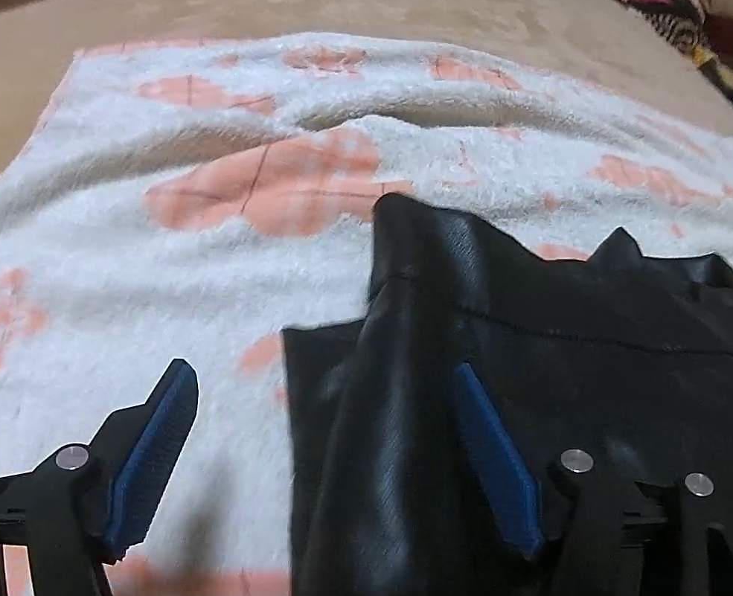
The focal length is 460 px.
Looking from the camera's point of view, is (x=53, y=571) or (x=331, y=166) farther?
(x=331, y=166)

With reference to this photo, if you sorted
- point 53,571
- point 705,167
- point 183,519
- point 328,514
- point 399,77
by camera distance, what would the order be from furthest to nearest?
point 705,167 → point 399,77 → point 183,519 → point 328,514 → point 53,571

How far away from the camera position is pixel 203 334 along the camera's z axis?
0.637ft

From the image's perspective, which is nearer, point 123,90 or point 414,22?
point 123,90

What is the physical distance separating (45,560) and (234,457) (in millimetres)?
123

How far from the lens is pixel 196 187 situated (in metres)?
0.235

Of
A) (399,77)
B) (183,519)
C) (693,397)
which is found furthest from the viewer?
(399,77)

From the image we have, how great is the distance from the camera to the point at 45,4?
0.422 m

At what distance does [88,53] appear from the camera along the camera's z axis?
315 millimetres

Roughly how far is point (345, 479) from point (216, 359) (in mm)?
92

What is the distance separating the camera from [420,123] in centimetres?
31.3

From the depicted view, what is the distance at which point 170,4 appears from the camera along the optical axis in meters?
0.431

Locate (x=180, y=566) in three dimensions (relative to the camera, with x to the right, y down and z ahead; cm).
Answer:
(-6.4, 9.9, 13.6)

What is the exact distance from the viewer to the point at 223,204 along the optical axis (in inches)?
9.25

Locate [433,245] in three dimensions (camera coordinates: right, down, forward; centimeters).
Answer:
(2.6, -2.0, 17.9)

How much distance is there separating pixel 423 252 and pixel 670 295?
0.579ft

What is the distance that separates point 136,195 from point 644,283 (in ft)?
0.970

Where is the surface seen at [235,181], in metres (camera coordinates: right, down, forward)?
(-0.072, -0.064, 0.242)

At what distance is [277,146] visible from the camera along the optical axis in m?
0.256

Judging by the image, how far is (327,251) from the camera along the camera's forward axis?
23.6cm

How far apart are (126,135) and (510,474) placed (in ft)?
0.866

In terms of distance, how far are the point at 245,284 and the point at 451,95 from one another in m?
0.222
